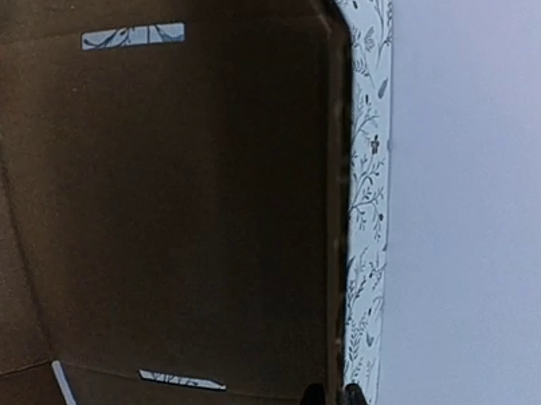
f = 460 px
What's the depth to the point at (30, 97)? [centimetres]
16.3 cm.
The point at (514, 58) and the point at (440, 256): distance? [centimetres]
21.7 cm.
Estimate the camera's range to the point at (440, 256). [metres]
0.455 m.
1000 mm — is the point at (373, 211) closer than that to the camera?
Yes.
